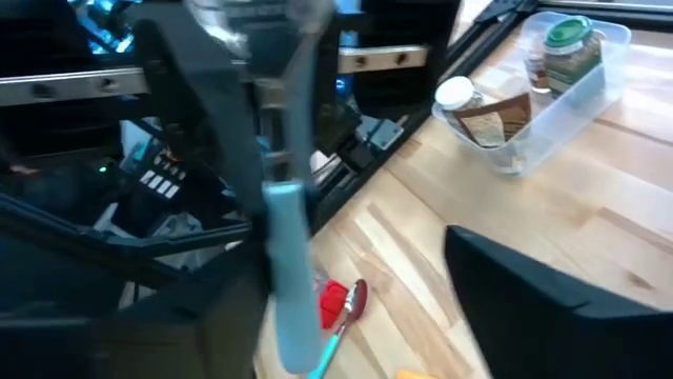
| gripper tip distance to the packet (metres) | 0.337 |
